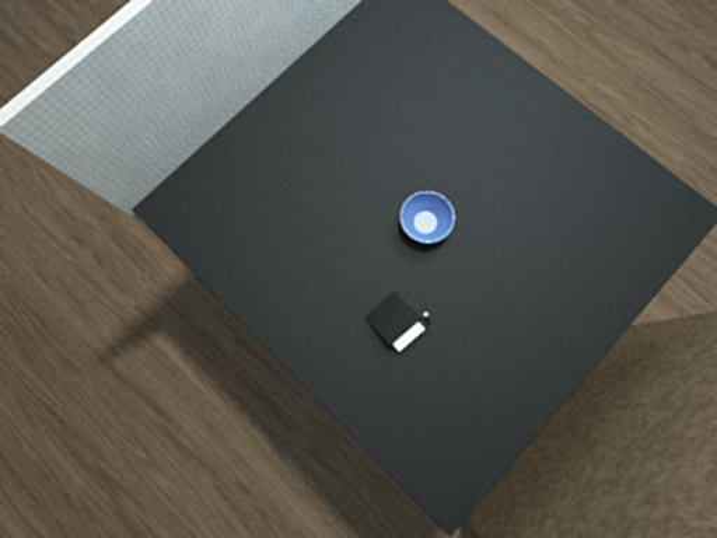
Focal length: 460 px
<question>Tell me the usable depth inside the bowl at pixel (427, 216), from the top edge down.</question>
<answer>Approximately 3 centimetres.</answer>
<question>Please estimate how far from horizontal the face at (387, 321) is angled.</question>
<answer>Approximately 18 deg.</answer>
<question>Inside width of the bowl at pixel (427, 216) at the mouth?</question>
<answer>Approximately 10 centimetres.</answer>
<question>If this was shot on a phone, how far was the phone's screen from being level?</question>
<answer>Approximately 12 deg.</answer>
